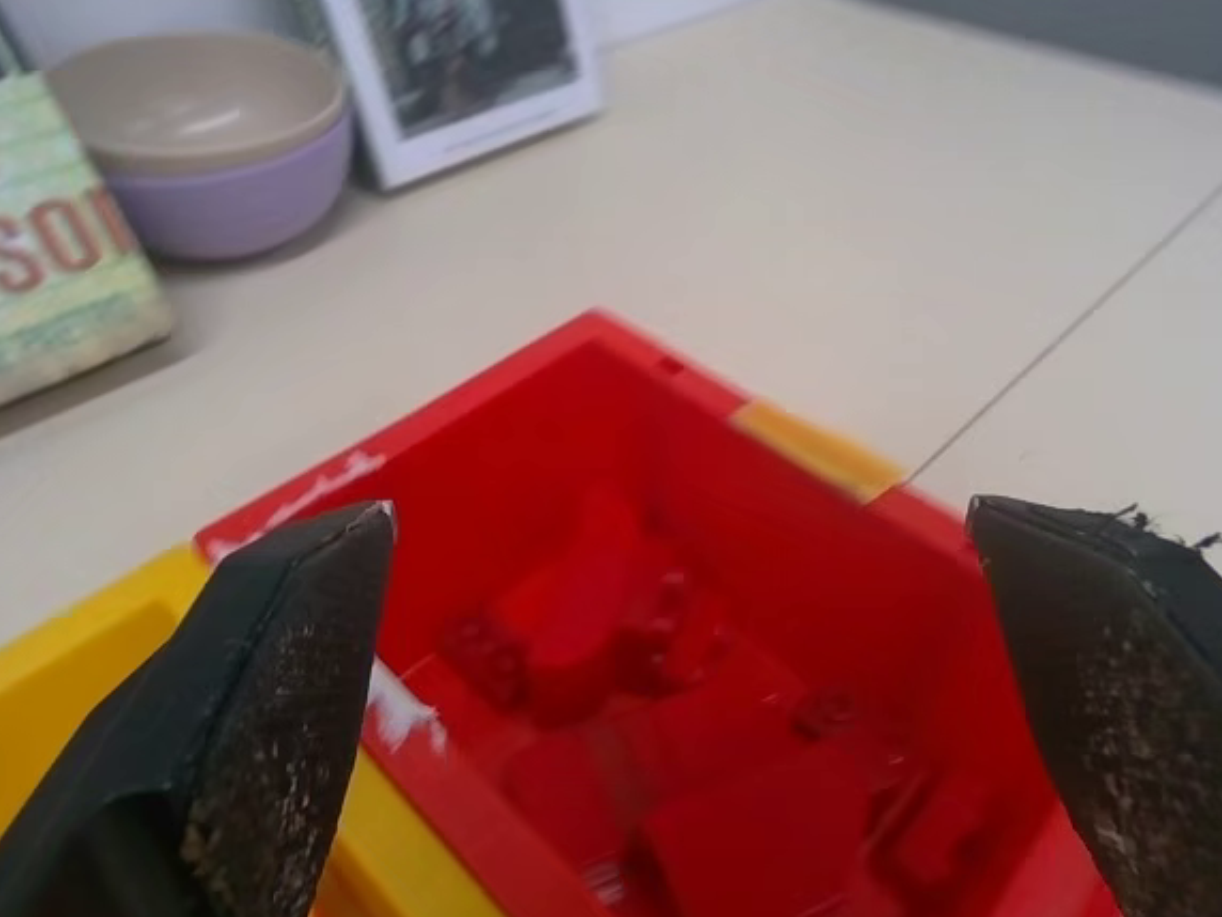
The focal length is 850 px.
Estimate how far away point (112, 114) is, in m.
0.40
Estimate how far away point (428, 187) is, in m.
0.47
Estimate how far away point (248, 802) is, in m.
0.06
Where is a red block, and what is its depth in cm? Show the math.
Location: (782, 862)
Endpoints: (672, 894), (867, 806)
Size in the image = √((867 − 672)² + (894 − 806)²) = 214 px
True size ≈ 4.7 cm
Depth = focal length × true size / size in the image = 850 × 4.7 / 214 = 18.7 cm
